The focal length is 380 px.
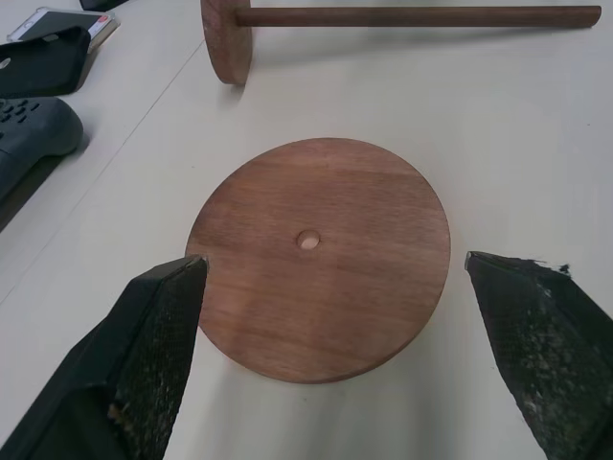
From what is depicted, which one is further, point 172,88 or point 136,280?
point 172,88

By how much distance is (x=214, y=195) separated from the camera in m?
0.224

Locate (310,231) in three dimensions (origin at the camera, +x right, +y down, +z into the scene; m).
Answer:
(0.002, 0.000, 0.196)

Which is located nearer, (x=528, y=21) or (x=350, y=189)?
(x=350, y=189)

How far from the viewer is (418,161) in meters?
0.216

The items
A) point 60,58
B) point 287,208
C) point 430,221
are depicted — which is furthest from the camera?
point 60,58

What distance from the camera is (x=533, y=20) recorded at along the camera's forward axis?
0.238 meters

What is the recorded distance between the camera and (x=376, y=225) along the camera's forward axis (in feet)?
0.623

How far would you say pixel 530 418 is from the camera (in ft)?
0.246

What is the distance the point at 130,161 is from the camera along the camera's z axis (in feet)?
0.905

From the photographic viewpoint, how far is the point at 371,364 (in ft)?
0.523

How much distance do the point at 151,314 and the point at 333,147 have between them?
172 mm

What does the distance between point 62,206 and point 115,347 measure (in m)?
0.255

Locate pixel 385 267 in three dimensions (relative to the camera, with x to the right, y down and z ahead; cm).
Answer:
(3.7, 1.7, 17.8)

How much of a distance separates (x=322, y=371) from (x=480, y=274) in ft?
0.297

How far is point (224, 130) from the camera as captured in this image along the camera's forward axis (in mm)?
268

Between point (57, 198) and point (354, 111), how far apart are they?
222mm

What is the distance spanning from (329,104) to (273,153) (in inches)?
2.31

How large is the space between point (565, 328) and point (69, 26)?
0.500 m

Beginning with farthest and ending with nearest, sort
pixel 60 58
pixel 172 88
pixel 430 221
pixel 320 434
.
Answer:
pixel 60 58 > pixel 172 88 > pixel 430 221 > pixel 320 434

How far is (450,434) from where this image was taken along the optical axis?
14.6 centimetres

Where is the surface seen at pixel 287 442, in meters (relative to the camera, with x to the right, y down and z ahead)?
(-0.008, 0.089, 0.158)
